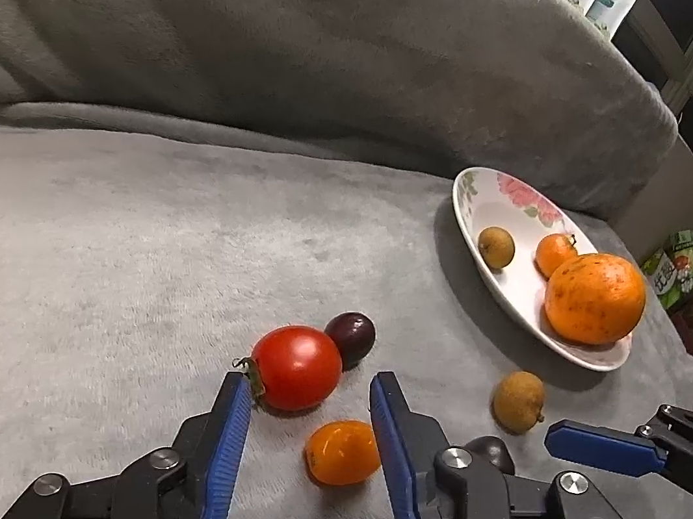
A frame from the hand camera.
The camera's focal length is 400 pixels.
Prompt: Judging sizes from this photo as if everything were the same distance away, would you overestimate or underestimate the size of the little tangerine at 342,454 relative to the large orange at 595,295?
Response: Overestimate.

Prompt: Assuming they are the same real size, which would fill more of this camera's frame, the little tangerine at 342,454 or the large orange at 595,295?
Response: The little tangerine.

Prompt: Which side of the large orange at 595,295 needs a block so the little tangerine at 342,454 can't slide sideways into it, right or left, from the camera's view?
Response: Left.

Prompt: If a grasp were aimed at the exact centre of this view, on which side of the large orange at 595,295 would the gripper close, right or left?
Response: Left.

